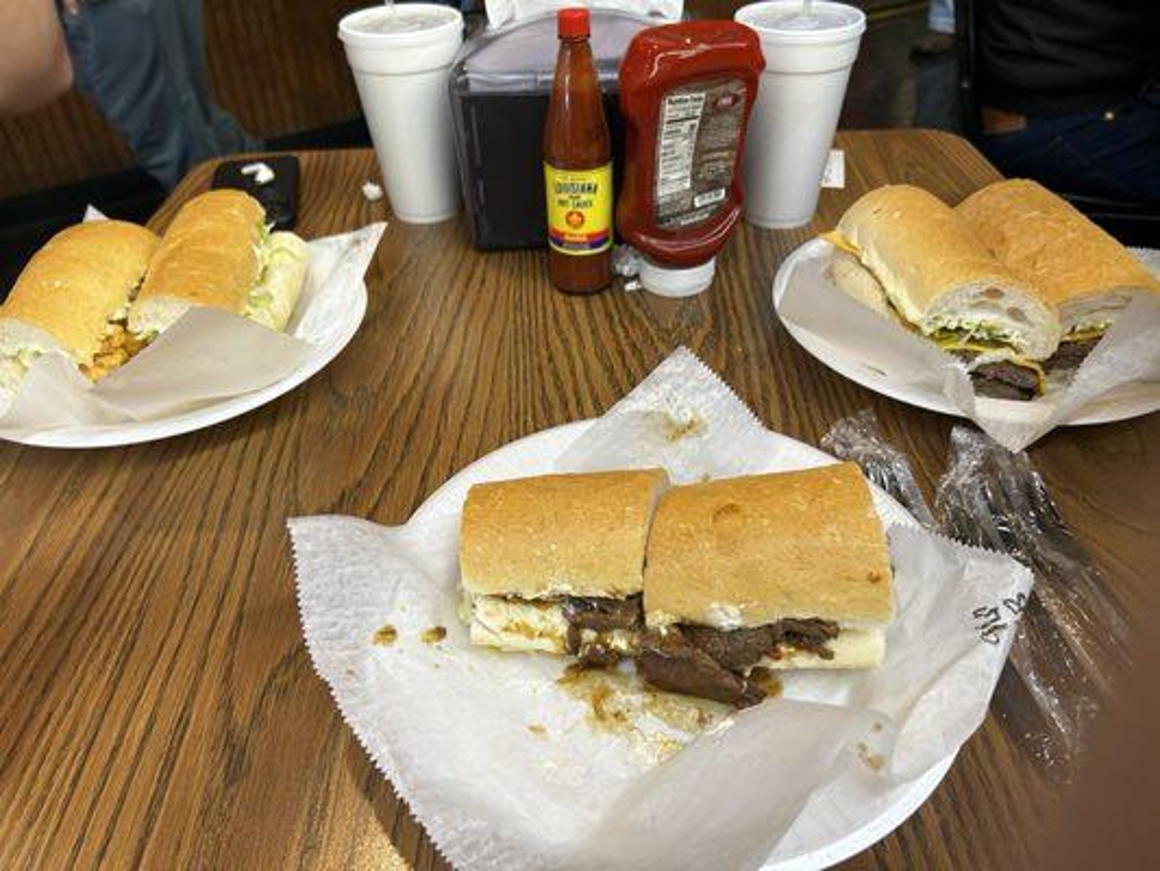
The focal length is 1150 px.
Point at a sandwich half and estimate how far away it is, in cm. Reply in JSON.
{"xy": [764, 582], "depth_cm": 46.8}
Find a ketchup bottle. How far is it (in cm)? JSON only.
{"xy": [684, 146], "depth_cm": 65.9}
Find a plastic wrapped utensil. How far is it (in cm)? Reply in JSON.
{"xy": [1058, 597], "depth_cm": 48.5}
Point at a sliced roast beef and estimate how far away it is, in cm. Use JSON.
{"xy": [690, 671], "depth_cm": 46.8}
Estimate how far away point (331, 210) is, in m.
0.849
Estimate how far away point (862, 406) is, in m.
0.612
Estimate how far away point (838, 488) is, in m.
0.475
